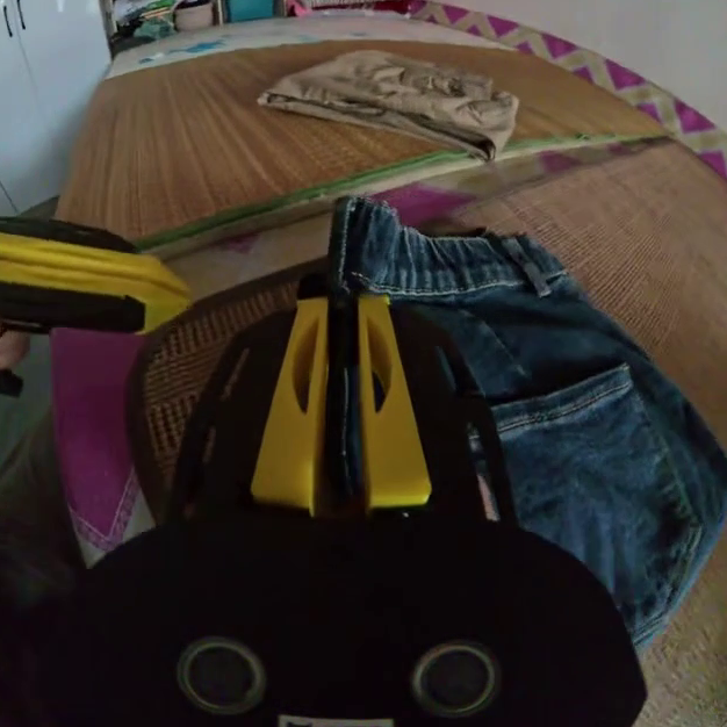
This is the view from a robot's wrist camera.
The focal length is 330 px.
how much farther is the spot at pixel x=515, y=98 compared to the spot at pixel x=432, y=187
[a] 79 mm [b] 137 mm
b
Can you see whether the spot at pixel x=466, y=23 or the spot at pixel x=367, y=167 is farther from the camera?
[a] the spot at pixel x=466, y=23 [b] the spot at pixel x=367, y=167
a
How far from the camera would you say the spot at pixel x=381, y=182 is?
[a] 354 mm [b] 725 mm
a
